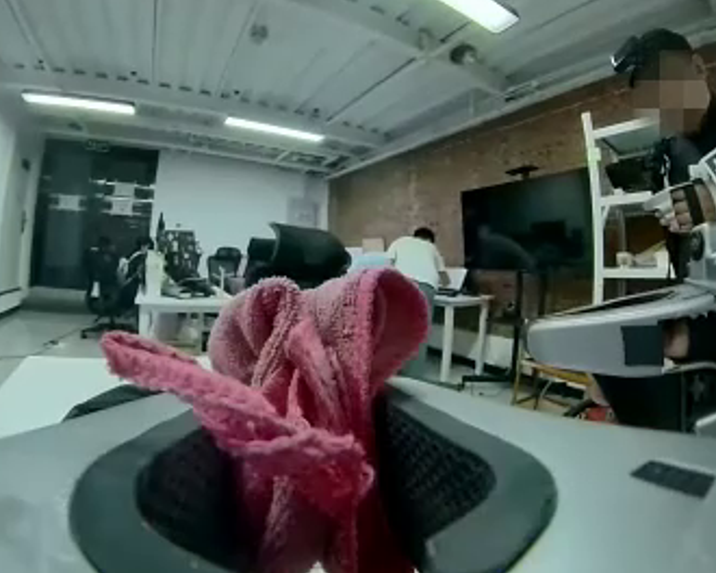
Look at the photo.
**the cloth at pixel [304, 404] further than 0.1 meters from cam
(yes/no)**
no

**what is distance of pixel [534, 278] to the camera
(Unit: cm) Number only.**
269.8

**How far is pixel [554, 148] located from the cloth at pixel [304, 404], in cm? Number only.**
326.1

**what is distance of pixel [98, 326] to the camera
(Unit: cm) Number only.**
304.2

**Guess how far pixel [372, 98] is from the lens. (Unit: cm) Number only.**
335.6

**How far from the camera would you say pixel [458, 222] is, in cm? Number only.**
353.1

